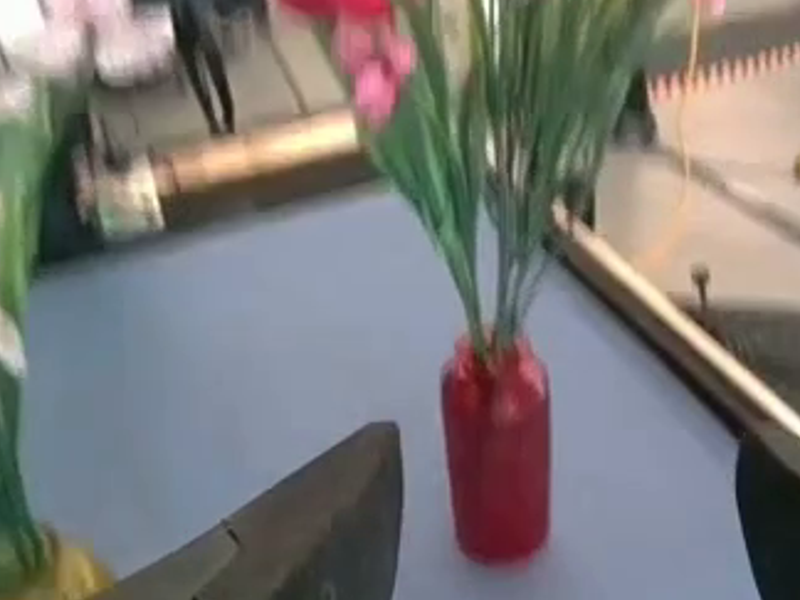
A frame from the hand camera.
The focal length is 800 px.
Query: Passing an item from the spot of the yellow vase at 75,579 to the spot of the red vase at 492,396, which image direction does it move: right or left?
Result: right
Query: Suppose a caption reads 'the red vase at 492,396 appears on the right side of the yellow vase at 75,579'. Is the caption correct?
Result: yes
